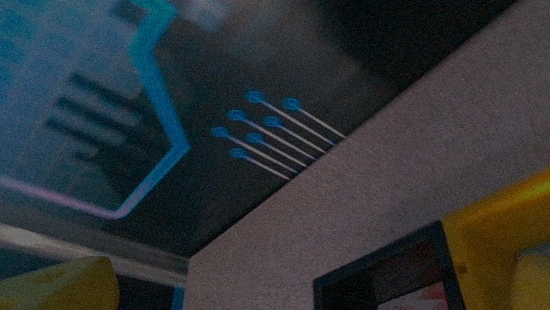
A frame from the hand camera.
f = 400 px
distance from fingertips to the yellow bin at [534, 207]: 182 mm.
